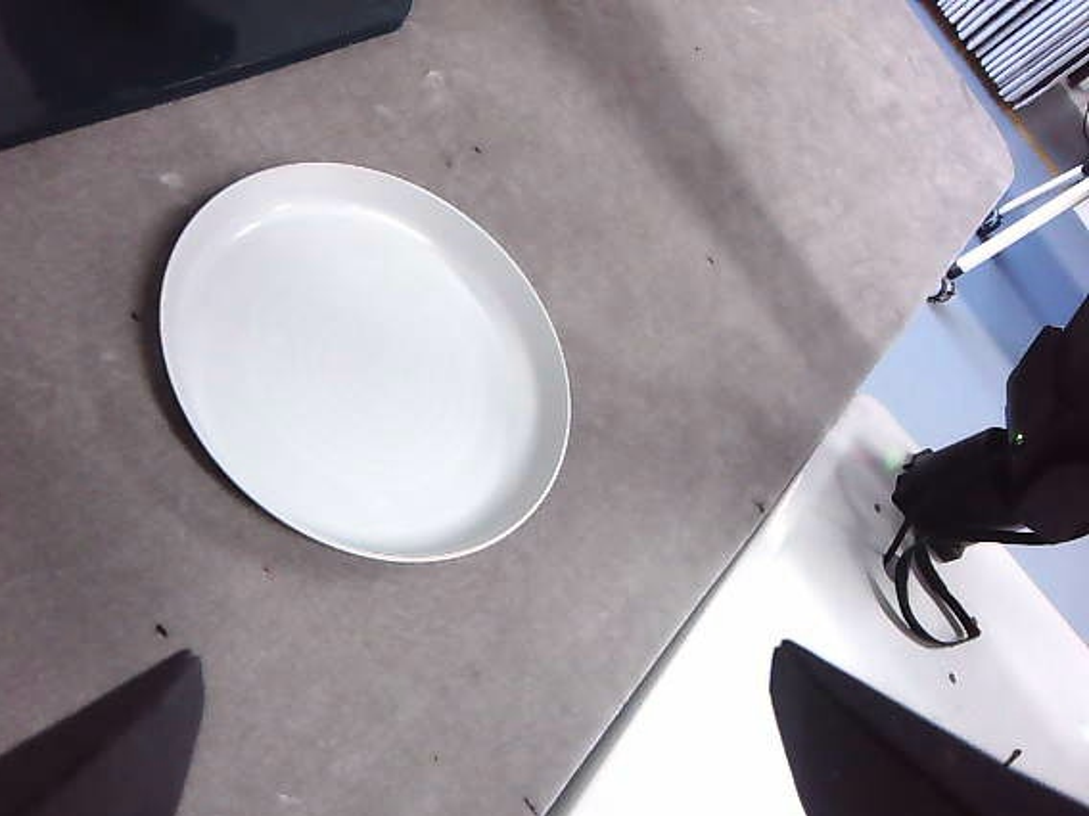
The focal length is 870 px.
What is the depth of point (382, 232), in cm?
41.1
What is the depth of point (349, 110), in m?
0.436
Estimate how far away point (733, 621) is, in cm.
44.3
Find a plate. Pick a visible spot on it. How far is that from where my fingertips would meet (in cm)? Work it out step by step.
Where the fingertips would meet: at (496, 669), depth ≈ 12.3 cm
Plate: at (367, 362), depth ≈ 38.3 cm
Forward = object depth − fingertip depth = 38.3 − 12.3 = 26.0 cm
Right of the fingertips ≈ -5.5 cm
Down from the fingertips ≈ -7.3 cm
Distance = √(forward² + right² + down²) = √(26.0² + (-5.5)² + (-7.3)²) = 27.6 cm
